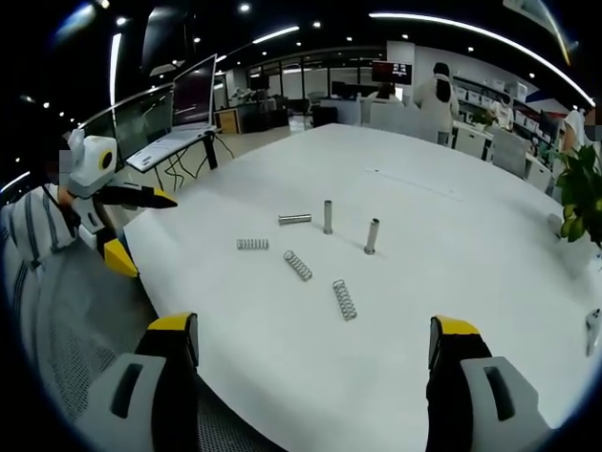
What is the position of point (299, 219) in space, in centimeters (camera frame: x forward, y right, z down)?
(36.4, -0.3, -1.2)

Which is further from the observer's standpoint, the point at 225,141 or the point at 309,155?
the point at 225,141

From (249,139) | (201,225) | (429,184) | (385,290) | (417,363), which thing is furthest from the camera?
(249,139)

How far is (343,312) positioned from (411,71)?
3.56m

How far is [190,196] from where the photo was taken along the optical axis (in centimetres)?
49.7

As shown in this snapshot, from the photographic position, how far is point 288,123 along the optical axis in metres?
4.79

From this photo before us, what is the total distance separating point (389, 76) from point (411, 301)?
352.5cm

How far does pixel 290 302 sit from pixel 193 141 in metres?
0.51

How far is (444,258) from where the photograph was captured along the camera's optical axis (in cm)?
26.5

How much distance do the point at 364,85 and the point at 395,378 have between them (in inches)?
215.87

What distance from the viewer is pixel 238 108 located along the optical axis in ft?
13.82

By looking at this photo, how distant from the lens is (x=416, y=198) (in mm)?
407

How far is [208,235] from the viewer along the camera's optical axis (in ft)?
1.17

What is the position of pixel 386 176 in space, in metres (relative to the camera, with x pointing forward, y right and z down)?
(0.498, 0.228, -0.135)

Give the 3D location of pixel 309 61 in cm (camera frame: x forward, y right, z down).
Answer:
(417.5, 15.8, -449.1)

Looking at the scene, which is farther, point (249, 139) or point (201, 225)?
point (249, 139)

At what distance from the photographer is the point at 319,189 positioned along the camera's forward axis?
1.502 ft

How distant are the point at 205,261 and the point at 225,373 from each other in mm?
186

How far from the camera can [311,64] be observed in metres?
4.21

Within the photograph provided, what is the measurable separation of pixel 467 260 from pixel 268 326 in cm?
32.6

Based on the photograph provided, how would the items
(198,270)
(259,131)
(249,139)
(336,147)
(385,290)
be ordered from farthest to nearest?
(259,131) → (249,139) → (336,147) → (198,270) → (385,290)

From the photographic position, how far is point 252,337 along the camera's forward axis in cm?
20.3

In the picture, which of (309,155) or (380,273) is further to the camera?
(309,155)
